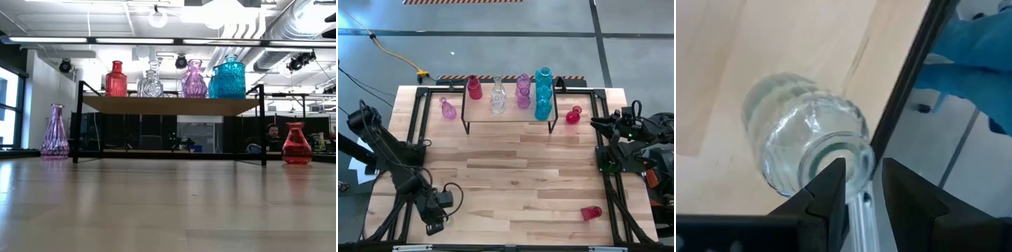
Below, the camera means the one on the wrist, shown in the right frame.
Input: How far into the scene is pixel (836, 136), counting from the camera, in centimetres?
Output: Approx. 10.8 centimetres.
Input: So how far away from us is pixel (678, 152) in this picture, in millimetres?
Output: Approx. 159 millimetres.
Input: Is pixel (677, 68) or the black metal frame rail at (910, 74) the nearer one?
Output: Pixel (677, 68).
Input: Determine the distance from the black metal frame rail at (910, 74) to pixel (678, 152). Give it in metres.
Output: Approx. 0.202 metres.
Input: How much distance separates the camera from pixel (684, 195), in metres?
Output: Approx. 0.169 metres.
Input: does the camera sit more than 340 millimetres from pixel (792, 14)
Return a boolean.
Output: False
